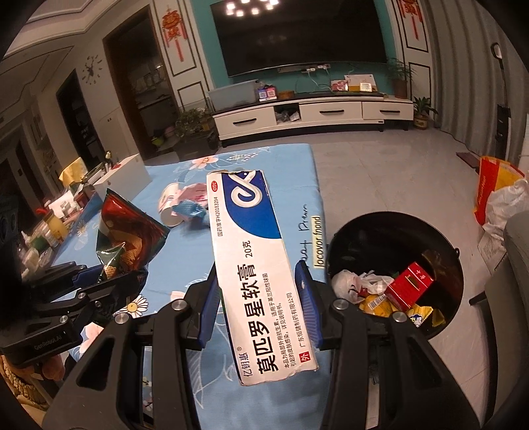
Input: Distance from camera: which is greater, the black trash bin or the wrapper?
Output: black trash bin
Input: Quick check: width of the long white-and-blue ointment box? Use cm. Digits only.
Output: 4.0
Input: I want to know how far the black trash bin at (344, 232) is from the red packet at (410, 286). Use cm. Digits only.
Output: 15.5
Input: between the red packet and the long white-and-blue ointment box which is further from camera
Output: red packet
